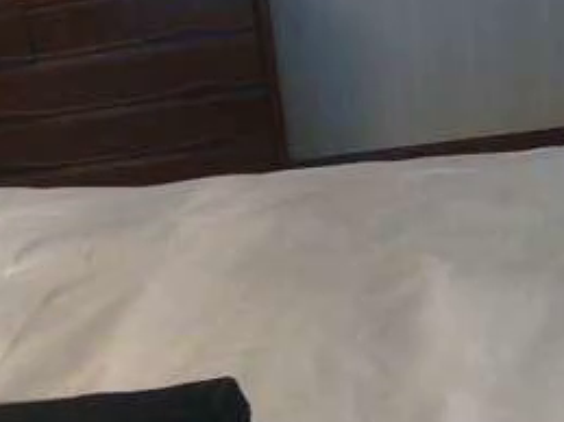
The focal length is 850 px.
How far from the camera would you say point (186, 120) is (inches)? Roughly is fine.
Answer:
107 in.
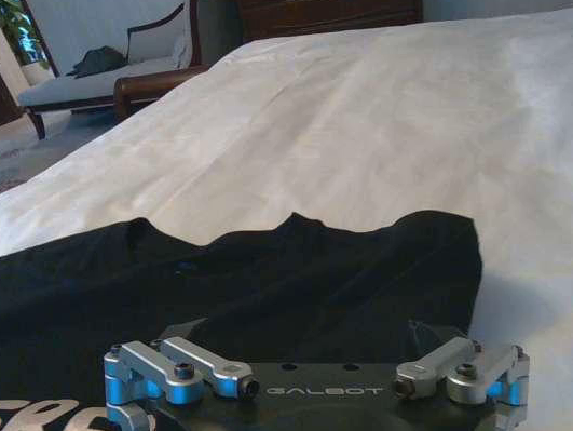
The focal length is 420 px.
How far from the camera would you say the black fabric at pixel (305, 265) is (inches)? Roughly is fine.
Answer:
13 in.
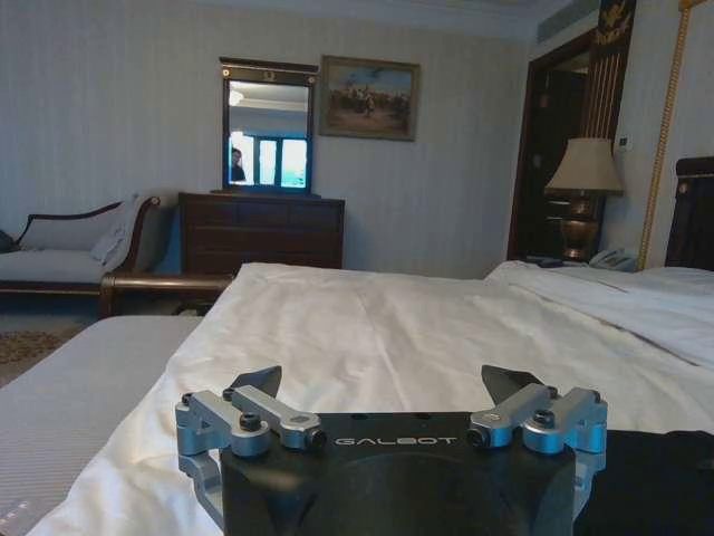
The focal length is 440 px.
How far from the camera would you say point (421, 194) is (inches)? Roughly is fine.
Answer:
149 in.
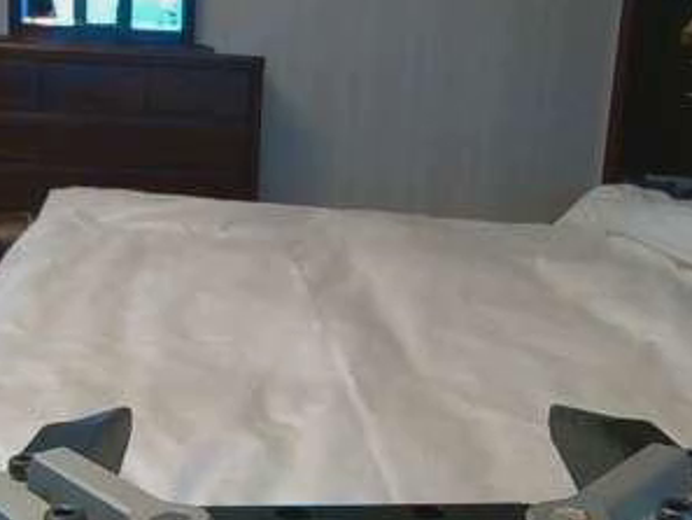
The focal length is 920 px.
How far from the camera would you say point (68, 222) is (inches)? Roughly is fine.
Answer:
60 in.
